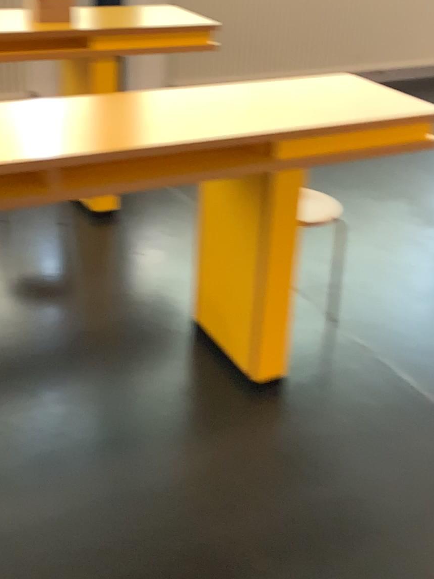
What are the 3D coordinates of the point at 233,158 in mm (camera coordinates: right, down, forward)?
(44, -352, 2153)

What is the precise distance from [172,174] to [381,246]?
1.81m

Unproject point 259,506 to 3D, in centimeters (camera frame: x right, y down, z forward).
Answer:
(11, 57, 221)

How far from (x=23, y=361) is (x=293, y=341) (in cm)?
92

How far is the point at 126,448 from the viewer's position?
2373mm

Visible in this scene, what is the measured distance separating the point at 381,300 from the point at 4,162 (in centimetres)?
182

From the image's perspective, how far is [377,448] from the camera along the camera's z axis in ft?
8.04

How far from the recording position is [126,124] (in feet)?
7.15

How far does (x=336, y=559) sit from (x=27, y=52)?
2.25 m

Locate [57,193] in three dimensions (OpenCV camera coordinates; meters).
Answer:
(-0.39, -0.24, 1.97)

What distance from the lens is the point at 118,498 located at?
220 cm

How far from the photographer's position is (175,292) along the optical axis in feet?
10.6

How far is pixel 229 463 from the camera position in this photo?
7.69ft

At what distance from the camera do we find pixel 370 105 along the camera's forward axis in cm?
251

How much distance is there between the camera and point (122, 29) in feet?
11.6

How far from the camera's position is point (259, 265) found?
2572mm
